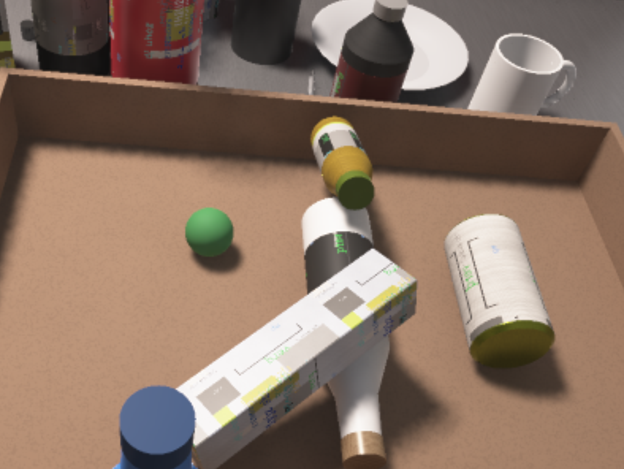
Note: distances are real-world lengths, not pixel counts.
The distance from the spot at (540, 233) to the spot at (544, 127) is 10.5 centimeters.
The front-to-back separation from the ball at (209, 232) back to the mug at (521, 84) is 17.6 centimeters.
The depth of the spot at (544, 127) is 74.0 centimeters.
